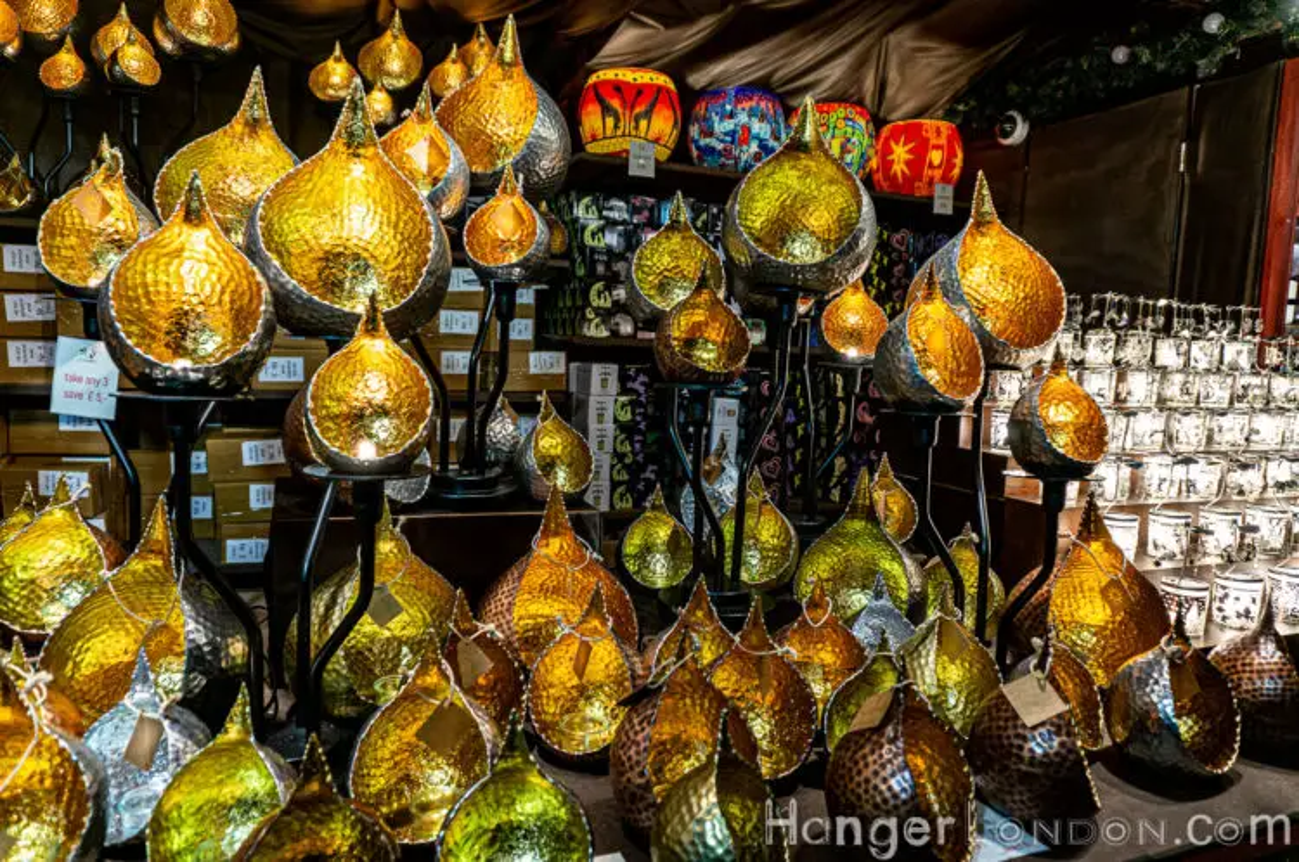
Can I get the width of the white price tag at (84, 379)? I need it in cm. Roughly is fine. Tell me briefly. Approximately 9 centimeters.
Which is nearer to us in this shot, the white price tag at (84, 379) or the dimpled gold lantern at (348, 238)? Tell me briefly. That would be the dimpled gold lantern.
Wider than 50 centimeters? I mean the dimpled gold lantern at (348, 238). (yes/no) no
